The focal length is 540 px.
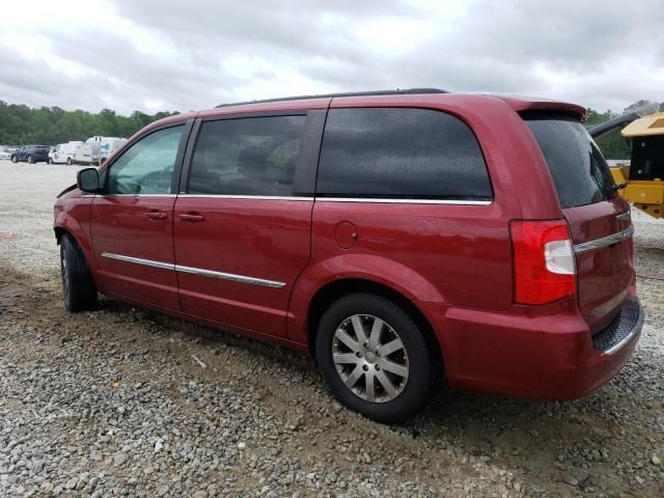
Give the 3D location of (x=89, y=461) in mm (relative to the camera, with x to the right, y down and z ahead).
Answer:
(-1156, 1013, 2584)

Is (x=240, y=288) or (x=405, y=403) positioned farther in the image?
(x=240, y=288)

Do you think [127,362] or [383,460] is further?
[127,362]

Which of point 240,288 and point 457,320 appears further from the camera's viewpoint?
point 240,288

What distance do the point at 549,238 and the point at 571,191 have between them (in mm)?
408

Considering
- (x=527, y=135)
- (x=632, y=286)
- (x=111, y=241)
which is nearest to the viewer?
(x=527, y=135)

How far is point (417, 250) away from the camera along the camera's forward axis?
102 inches

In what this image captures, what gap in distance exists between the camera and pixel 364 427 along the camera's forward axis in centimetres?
290

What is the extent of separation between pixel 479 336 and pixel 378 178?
93cm

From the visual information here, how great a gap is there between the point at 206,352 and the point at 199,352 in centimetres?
5

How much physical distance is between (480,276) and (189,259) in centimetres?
200

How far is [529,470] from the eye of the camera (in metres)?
2.57

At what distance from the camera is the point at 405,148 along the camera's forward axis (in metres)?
2.74

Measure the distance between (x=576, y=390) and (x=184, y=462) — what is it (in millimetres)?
1848

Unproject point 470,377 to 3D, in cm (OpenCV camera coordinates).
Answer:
(66, 61, 258)

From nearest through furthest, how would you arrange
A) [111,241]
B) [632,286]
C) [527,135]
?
[527,135] → [632,286] → [111,241]

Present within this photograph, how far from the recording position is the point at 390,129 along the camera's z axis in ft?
9.23

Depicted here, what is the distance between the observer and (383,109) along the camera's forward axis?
2877mm

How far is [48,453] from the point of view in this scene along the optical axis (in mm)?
2629

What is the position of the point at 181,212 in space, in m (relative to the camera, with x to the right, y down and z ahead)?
(-1.00, -0.25, 3.60)

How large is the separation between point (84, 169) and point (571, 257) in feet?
12.0

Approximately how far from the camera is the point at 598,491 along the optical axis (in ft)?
7.95

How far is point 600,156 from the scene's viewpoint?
124 inches
